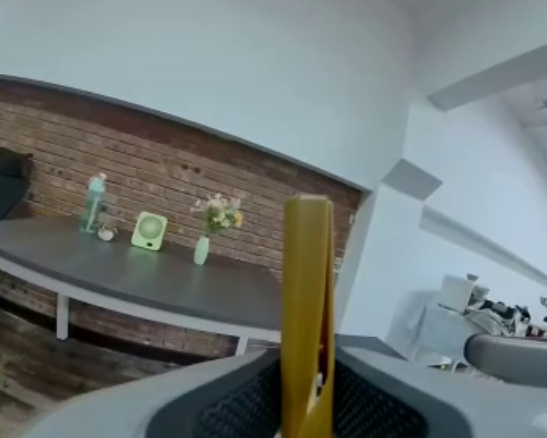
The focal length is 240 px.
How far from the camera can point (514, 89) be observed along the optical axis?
5.551 feet

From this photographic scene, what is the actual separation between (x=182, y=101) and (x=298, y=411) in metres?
1.423

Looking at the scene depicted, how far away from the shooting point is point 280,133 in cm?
133.1

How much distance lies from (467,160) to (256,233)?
1.913 meters

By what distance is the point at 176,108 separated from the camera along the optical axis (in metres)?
1.204

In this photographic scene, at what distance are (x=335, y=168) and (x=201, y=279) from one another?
39.36 inches

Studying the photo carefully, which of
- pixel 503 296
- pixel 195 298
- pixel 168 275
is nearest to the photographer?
pixel 195 298

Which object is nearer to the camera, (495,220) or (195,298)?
(195,298)

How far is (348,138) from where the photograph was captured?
1424mm

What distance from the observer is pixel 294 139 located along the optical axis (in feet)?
4.431

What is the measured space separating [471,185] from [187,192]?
7.458 feet

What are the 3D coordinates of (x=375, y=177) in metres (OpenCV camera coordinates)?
(0.662, -0.279, 1.464)

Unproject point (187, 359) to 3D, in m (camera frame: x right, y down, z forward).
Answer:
(-0.578, 0.893, 1.379)

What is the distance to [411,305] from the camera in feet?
5.617

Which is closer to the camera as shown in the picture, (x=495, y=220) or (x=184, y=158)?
(x=184, y=158)

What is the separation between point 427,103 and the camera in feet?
4.348

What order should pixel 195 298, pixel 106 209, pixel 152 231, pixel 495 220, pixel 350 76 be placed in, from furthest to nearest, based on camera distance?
pixel 495 220 → pixel 350 76 → pixel 106 209 → pixel 152 231 → pixel 195 298

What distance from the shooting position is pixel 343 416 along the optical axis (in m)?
0.079

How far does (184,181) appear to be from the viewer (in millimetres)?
1356

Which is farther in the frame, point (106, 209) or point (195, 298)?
point (106, 209)

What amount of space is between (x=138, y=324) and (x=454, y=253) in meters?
2.612

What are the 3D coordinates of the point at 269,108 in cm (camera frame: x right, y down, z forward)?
(-3.3, -63.4, 131.3)

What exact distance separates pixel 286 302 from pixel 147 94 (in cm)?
145.6
